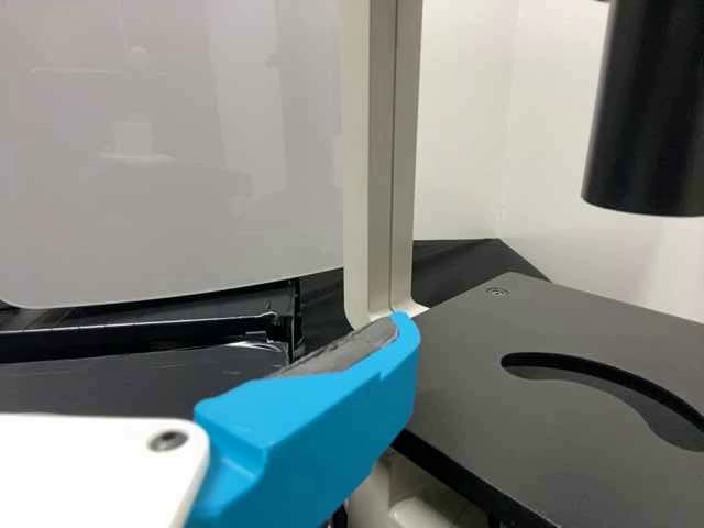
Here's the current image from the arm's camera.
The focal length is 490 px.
- closest between the spot at (x=204, y=166) and the stage @ (x=518, y=386): The stage @ (x=518, y=386).
- closest between the spot at (x=666, y=237) and the spot at (x=377, y=220): The spot at (x=377, y=220).
- closest between the spot at (x=653, y=319) and the spot at (x=523, y=218): The spot at (x=653, y=319).
- closest between the spot at (x=95, y=216) and the spot at (x=503, y=41): The spot at (x=95, y=216).
